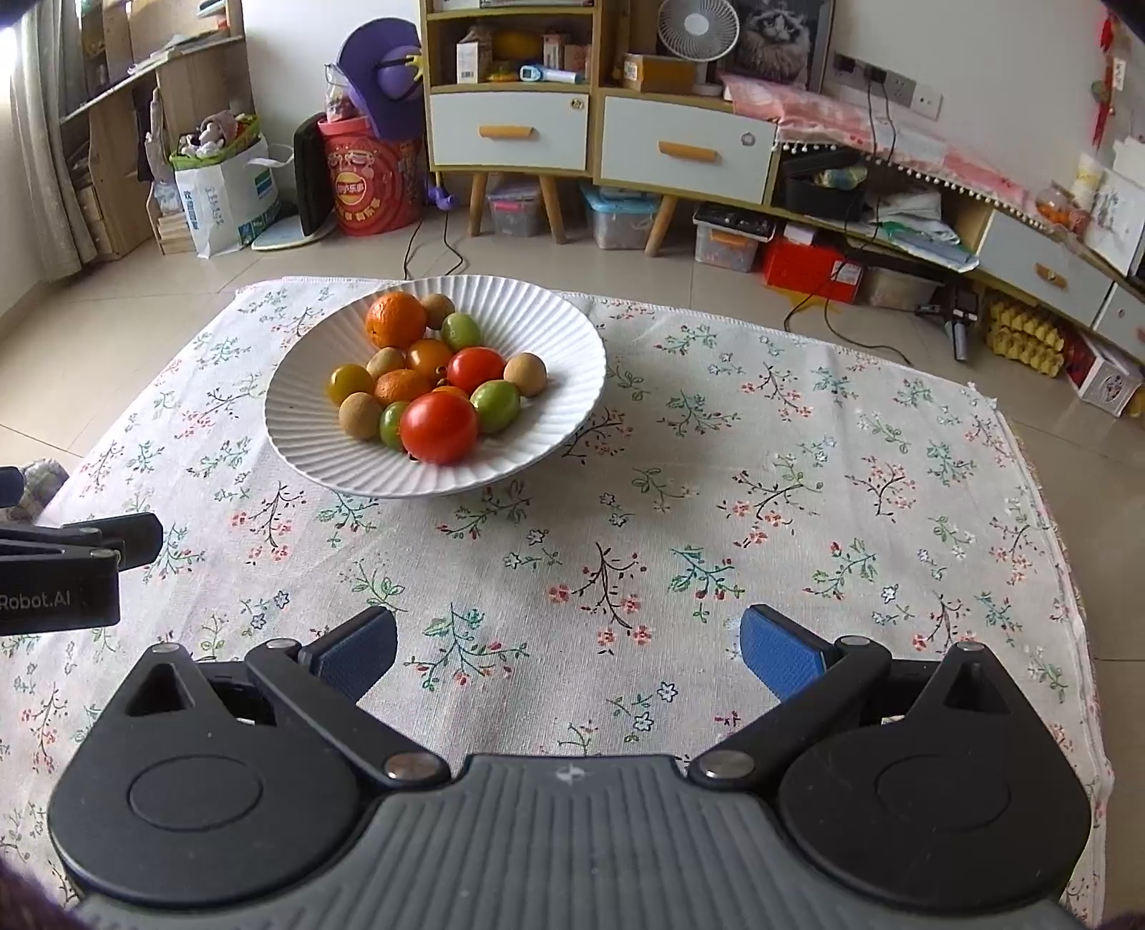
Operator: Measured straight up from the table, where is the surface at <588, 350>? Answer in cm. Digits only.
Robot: 4.0
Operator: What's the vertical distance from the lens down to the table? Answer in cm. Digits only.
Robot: 23.2
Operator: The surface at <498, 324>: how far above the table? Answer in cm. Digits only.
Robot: 2.5
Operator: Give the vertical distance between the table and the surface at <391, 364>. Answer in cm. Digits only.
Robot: 3.3
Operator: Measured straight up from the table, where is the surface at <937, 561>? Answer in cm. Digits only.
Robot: 0.0
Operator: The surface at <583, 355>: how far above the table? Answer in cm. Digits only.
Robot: 3.8
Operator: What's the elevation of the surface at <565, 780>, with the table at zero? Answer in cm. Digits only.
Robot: 16.9
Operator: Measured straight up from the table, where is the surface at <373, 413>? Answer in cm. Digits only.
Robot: 3.5
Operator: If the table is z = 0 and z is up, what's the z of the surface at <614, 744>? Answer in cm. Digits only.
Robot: 0.0
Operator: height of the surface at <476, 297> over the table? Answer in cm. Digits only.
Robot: 3.4
